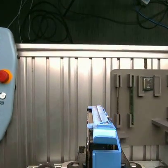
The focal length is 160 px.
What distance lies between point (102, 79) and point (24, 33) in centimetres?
99.7

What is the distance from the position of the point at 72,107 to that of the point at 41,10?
3.430ft

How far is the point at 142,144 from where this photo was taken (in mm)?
451

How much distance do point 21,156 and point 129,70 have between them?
1.264 ft

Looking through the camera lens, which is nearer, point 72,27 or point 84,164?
point 84,164

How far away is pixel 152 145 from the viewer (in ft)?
1.483

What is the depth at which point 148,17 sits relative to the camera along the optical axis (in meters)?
1.267

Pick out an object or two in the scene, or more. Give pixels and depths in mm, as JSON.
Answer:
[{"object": "ribbed metal table", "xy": [60, 97], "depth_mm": 451}, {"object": "grey fixture plate", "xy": [149, 105], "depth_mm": 451}, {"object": "floor", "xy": [81, 17], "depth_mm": 1256}, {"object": "disk", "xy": [104, 149], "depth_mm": 117}]

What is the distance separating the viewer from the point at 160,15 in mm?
1267

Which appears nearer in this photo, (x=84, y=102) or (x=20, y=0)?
(x=84, y=102)

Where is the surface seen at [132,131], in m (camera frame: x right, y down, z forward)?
(0.137, 0.133, 0.449)

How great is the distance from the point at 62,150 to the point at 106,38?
3.269 feet

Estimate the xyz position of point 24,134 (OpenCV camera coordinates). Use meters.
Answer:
(-0.163, 0.141, 0.448)

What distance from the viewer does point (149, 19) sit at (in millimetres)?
1266

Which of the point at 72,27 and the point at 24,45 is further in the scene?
the point at 72,27

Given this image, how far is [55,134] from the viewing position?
0.450 meters

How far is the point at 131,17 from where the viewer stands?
126.5 cm

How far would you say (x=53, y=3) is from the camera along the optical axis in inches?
49.27
